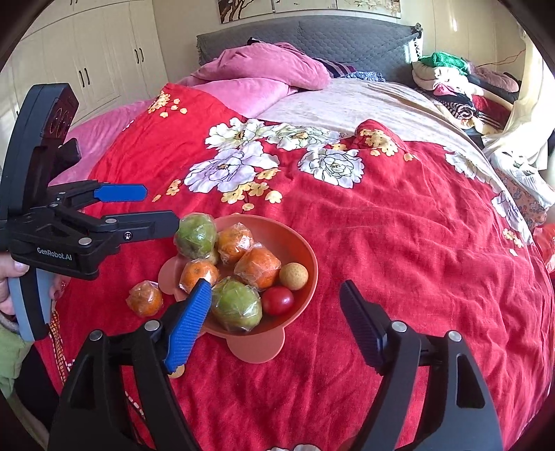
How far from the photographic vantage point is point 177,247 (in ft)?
0.665

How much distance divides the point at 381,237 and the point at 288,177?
0.517ft

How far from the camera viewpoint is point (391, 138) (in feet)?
1.103

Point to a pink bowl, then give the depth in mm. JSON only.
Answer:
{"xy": [305, 256], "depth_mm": 200}

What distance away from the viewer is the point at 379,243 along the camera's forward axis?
203 mm

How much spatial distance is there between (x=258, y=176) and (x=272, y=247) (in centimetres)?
13.3

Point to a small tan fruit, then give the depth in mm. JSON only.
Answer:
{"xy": [293, 275], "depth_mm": 182}

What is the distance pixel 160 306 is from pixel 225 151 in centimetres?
32.7

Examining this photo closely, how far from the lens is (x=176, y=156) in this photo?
0.410 m

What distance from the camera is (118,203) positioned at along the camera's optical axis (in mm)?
342

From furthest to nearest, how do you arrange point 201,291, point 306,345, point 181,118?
point 181,118 > point 306,345 > point 201,291

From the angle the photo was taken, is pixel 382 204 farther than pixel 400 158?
No

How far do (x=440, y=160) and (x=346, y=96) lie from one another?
61.6 centimetres

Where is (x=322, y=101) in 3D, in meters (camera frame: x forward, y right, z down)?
(0.687, 0.181, -0.479)

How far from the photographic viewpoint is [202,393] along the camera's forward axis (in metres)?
0.132

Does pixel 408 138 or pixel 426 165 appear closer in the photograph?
pixel 426 165

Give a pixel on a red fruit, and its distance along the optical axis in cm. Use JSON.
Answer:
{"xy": [277, 300], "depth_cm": 17.2}

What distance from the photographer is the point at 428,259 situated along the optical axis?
179 millimetres

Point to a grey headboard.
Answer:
(312, 31)

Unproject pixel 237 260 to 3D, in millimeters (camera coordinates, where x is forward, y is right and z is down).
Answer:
(213, -38, 32)

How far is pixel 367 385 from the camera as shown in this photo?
0.367 ft
